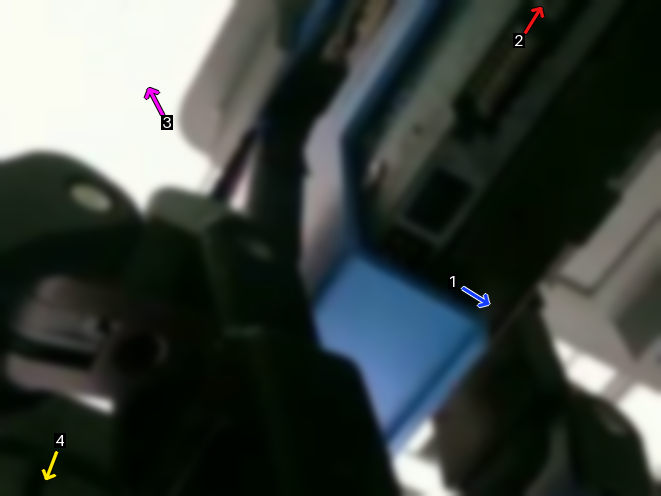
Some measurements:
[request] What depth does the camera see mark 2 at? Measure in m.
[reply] 0.110 m.
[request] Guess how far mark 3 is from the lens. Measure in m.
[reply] 0.271 m.
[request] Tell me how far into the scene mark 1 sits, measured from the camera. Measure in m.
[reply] 0.122 m.
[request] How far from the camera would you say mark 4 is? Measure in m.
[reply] 1.316 m.
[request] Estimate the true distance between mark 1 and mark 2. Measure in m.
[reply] 0.036 m.
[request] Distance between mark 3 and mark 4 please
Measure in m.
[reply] 1.162 m.
